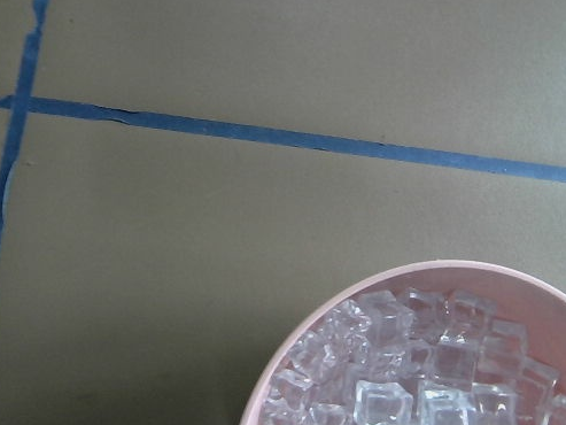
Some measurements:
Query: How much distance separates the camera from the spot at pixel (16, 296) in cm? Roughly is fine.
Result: 32 centimetres
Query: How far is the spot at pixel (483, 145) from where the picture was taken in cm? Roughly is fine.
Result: 36 centimetres
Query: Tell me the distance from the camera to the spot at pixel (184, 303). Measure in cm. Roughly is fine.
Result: 33 centimetres
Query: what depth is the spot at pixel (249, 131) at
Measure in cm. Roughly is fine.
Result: 35 centimetres
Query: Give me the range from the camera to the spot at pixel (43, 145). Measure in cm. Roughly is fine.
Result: 33 centimetres
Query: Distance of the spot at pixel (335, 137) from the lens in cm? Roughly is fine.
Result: 35 centimetres
